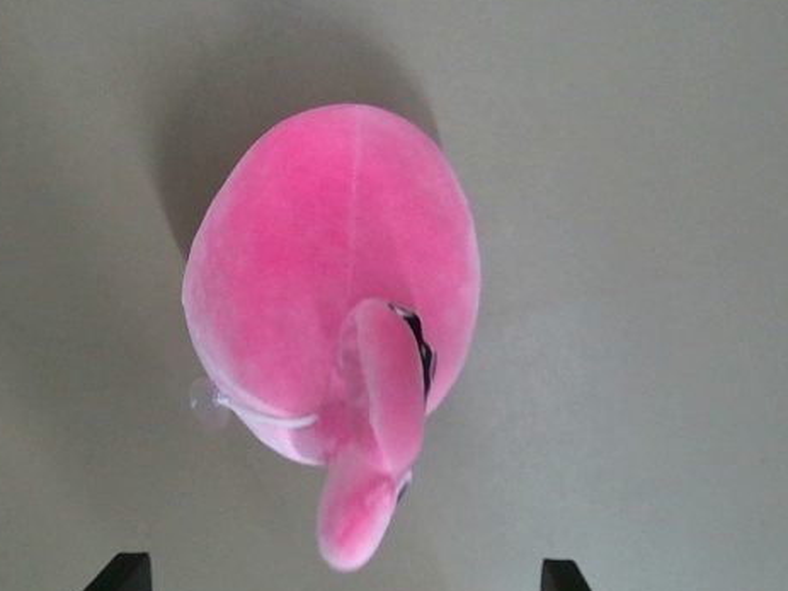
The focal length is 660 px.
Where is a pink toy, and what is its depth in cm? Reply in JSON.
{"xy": [332, 286], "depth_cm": 26.6}
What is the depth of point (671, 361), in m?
0.424
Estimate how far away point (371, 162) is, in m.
0.279
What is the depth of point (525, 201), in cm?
36.5
